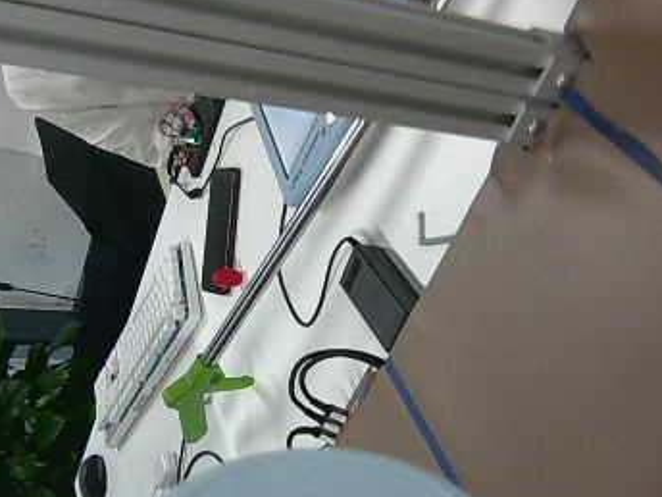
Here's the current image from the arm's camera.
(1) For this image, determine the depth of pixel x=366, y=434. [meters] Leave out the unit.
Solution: 0.71
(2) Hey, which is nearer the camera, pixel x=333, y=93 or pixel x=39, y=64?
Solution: pixel x=39, y=64
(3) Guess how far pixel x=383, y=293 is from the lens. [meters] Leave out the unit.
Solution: 0.78
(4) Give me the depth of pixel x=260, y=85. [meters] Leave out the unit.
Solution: 0.47
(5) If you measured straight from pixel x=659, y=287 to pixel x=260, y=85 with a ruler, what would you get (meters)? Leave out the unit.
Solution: 0.23
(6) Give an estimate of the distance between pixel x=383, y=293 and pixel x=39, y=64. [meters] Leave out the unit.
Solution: 0.43
